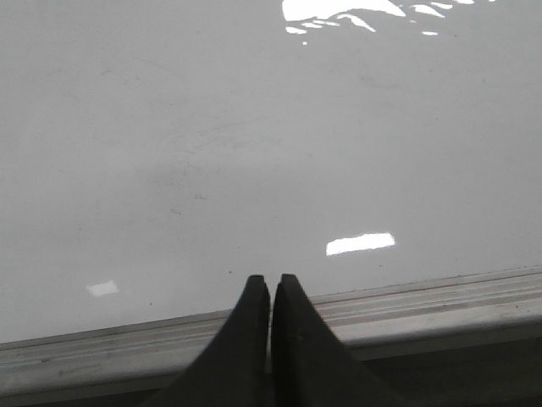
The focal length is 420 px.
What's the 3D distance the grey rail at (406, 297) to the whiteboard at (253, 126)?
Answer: 96 mm.
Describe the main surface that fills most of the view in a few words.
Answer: A glossy, pale, smooth panel
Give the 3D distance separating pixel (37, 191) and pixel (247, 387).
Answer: 154 mm.
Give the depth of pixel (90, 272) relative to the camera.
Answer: 178 mm.
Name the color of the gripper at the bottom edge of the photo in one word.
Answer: Black
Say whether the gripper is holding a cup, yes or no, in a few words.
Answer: No, there is no cup.
